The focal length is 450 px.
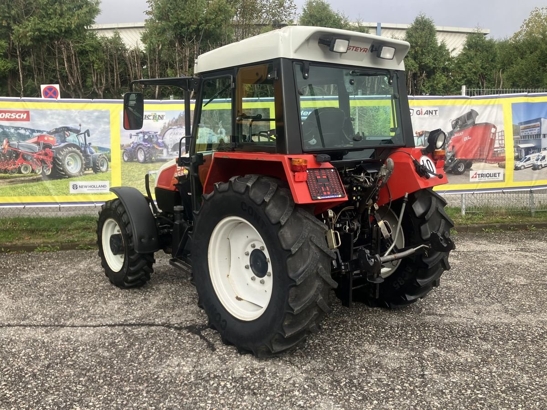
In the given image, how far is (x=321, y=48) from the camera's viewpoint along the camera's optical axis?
3340 mm

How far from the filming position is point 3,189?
7.19 meters

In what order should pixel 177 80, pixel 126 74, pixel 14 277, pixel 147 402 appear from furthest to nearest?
pixel 126 74 → pixel 14 277 → pixel 177 80 → pixel 147 402

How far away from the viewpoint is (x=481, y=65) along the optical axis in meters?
24.3

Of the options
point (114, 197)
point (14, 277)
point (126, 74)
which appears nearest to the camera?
point (14, 277)

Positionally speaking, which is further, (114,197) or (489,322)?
(114,197)

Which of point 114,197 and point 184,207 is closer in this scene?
point 184,207

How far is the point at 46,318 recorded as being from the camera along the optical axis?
4230 mm

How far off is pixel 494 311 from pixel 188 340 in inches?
114

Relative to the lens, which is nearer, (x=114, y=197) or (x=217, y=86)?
(x=217, y=86)

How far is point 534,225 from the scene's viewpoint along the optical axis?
25.7 ft

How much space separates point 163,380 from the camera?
10.4 ft

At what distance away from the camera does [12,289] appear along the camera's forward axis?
4984 mm

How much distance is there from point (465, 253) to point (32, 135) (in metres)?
6.85

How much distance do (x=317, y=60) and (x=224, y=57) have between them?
853mm

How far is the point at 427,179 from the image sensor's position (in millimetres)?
3691

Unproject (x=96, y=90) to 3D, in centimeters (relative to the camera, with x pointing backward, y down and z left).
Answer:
(-1806, -453, 701)

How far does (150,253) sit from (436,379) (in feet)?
9.80

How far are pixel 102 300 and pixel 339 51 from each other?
335 centimetres

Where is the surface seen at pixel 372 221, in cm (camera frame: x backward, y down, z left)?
(-383, 14, -83)

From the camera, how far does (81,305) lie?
4523mm

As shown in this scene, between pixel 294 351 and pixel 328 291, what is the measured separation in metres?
0.67

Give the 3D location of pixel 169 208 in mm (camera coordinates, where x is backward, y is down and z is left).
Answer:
(-5133, 44, 1170)
